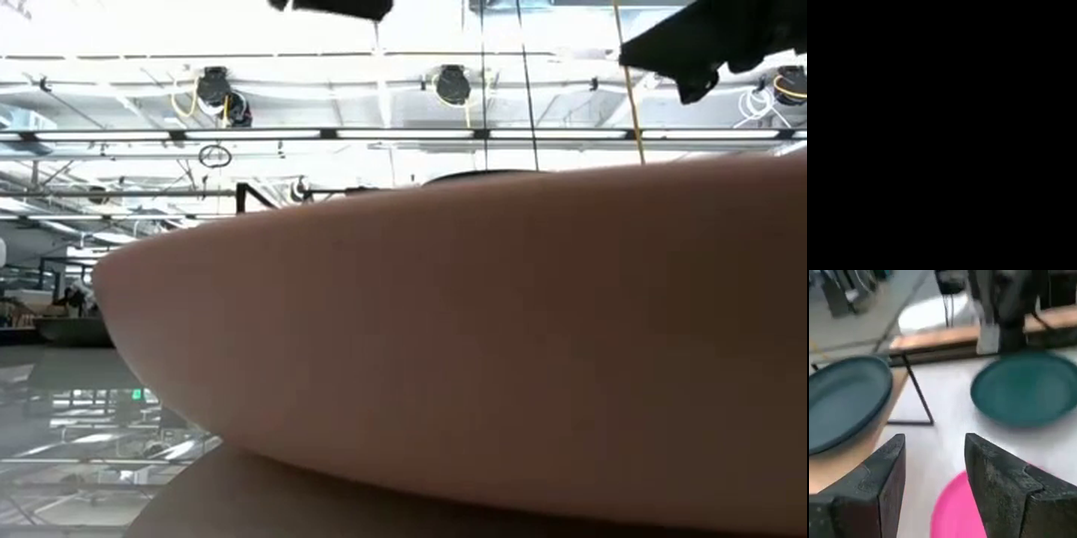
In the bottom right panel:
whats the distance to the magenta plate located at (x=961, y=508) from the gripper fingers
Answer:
About 0.285 m.
